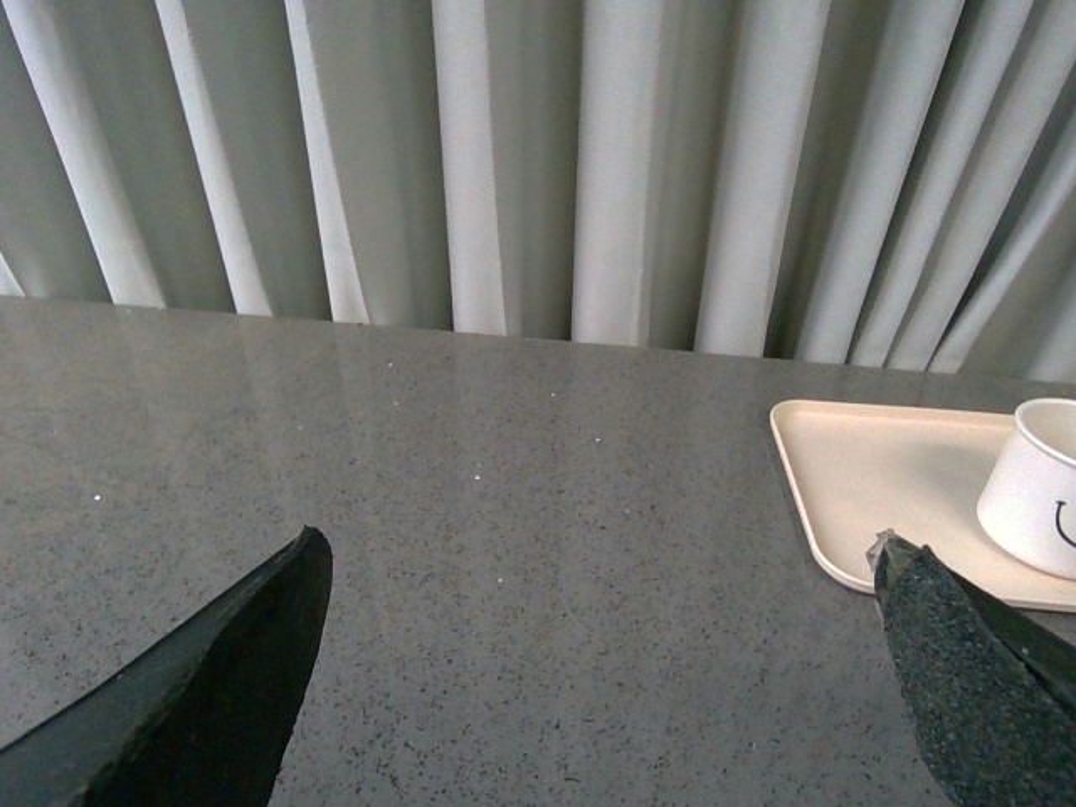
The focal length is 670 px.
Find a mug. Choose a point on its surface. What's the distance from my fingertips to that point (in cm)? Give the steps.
Where the fingertips would meet: pixel (595, 554), depth ≈ 10.2 cm
Mug: pixel (1029, 495), depth ≈ 40.3 cm
Forward = object depth - fingertip depth = 40.3 - 10.2 = 30.1 cm
Right of the fingertips ≈ 29.1 cm
Down from the fingertips ≈ 2.8 cm
Straight-line distance = sqrt(forward^2 + right^2 + down^2) = sqrt(30.1^2 + 29.1^2 + 2.8^2) = 42.0 cm
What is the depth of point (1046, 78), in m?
0.507
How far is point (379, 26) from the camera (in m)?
0.581
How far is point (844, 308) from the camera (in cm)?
64.6
